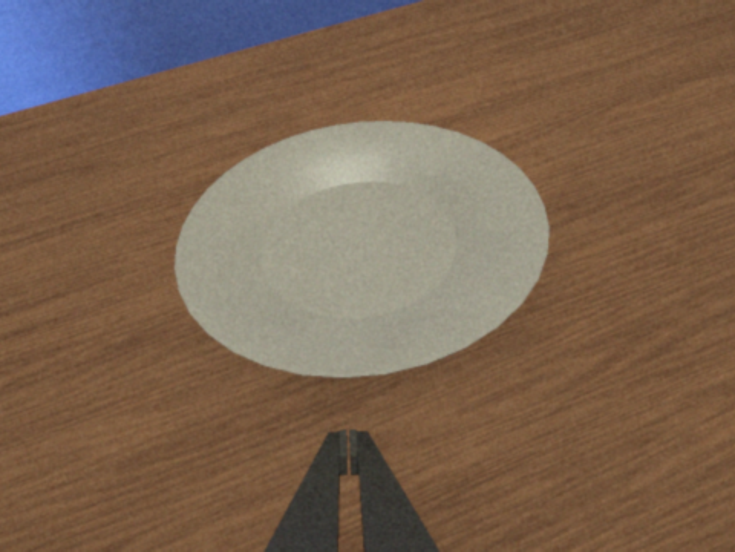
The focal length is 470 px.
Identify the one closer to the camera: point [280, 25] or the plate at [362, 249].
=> In the depth comparison of point [280, 25] and the plate at [362, 249], the closer one is the plate at [362, 249].
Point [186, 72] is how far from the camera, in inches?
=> The distance from the camera to point [186, 72] is 15.0 inches.
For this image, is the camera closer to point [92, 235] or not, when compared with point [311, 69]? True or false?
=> True.
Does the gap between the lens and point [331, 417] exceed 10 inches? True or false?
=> False.
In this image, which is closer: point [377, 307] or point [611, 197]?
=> Comparing how far point [377, 307] and point [611, 197] are from the camera, the nearer is point [377, 307].
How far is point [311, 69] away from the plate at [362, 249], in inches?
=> Measured point to point, point [311, 69] and the plate at [362, 249] are 8.3 inches apart.
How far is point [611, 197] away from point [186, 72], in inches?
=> The distance from point [611, 197] to point [186, 72] is 13.2 inches.
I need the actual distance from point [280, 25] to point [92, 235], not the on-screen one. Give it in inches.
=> Between point [280, 25] and point [92, 235], the distance is 19.1 inches.
